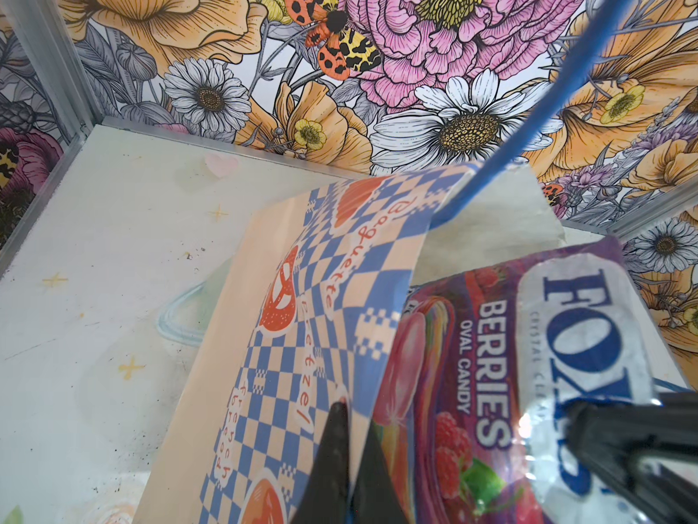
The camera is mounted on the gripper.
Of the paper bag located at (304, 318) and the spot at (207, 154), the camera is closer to the paper bag located at (304, 318).
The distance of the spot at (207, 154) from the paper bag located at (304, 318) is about 46.5 cm.
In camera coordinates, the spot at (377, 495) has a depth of 6.3 cm.
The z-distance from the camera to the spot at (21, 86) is 37.1 cm.
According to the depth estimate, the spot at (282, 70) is 43.5 cm from the camera.
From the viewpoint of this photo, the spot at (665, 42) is 41.7 cm away.
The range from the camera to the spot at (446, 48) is 41.6 cm.
